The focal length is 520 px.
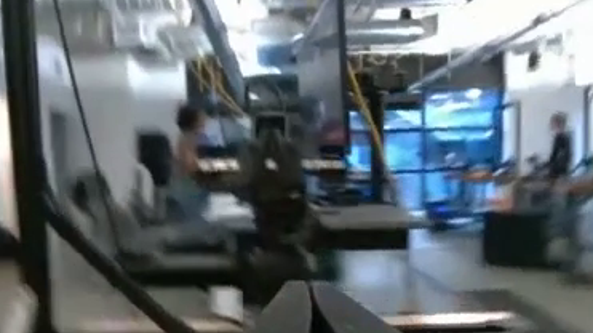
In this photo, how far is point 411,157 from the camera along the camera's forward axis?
553.6 centimetres

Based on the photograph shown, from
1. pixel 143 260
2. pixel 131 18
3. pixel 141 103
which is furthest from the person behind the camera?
pixel 141 103

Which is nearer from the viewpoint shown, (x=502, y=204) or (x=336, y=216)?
(x=336, y=216)

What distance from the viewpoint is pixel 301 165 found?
610 mm

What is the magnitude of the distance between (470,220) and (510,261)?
559mm

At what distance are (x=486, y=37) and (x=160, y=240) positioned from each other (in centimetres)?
489.5

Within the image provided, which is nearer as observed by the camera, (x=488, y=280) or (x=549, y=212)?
(x=488, y=280)

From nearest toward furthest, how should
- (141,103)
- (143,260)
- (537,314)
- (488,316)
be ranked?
(488,316) < (143,260) < (537,314) < (141,103)

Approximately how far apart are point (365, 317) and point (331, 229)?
105.7cm

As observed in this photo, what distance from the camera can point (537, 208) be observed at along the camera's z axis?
5.058m

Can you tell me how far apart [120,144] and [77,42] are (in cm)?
93.0

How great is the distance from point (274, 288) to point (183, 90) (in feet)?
13.985

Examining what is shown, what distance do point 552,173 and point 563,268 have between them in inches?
34.88

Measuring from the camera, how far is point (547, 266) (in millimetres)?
4936

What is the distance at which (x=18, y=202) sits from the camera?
70.2 cm

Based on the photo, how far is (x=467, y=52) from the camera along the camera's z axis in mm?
5460

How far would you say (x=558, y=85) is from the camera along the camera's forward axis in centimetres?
508.0

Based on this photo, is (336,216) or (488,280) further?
(488,280)

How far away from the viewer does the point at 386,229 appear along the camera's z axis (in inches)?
44.64

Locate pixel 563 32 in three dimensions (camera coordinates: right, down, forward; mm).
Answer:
(2477, -1230, 5090)

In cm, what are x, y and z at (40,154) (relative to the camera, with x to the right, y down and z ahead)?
(-36.2, -1.7, 71.7)

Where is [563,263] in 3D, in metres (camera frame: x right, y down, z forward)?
(2.458, 0.899, 4.866)

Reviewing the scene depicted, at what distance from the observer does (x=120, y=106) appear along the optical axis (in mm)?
4586
